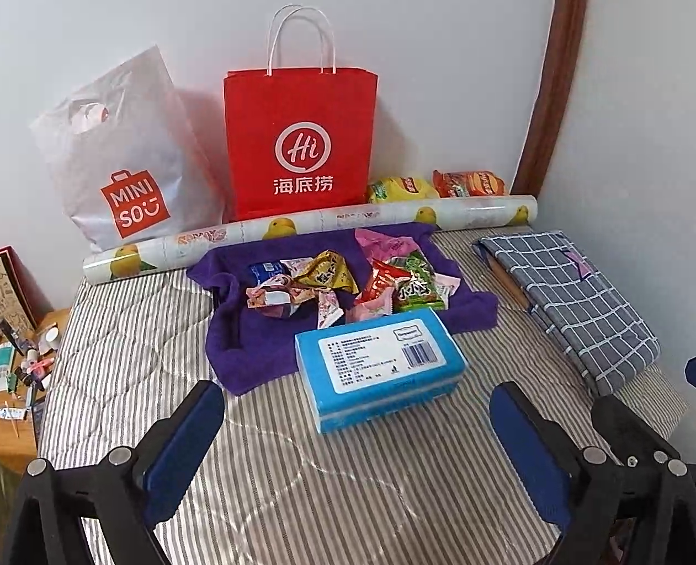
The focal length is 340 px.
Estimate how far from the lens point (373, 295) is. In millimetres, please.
426
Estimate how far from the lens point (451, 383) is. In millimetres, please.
334
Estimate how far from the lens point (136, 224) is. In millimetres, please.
435
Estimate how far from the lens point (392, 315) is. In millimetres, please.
363
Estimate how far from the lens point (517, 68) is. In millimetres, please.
581
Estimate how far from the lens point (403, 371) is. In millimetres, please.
308
